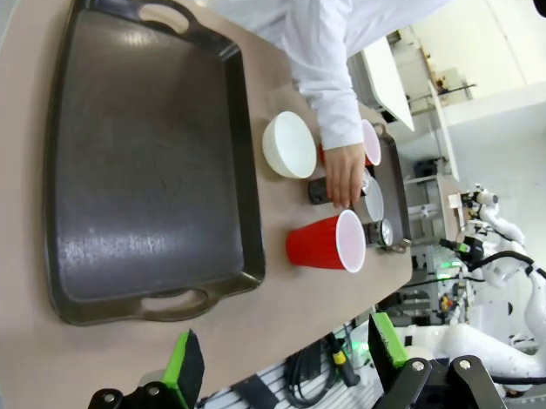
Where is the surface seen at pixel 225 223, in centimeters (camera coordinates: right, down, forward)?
(-6.4, 2.5, 41.9)

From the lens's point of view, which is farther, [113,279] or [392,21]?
[392,21]

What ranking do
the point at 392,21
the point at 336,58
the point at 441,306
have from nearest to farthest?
1. the point at 336,58
2. the point at 392,21
3. the point at 441,306

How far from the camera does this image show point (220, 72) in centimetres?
46.2

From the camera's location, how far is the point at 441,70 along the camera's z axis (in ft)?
13.913

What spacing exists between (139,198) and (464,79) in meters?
5.188

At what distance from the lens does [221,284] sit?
0.391 metres

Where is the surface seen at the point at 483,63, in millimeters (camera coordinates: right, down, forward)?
(3242, -2169, 3752)

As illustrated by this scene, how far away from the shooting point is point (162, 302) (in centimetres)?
32.4

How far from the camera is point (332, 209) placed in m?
0.665

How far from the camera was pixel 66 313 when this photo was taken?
226mm

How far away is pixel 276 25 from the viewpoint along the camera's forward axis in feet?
2.049

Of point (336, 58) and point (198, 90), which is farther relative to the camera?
point (336, 58)

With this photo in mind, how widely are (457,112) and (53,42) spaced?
4.222 m

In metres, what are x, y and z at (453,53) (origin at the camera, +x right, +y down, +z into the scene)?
(2.868, -2.407, 4.051)

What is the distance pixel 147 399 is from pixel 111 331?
230 millimetres

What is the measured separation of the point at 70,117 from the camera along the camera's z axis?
27.1 centimetres

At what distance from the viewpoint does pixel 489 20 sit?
3512 millimetres

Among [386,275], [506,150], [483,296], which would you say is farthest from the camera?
[506,150]

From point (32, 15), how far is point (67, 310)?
0.320 m

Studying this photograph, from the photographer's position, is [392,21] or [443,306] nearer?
[392,21]

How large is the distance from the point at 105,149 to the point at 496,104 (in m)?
4.209

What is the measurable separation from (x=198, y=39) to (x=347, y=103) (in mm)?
264
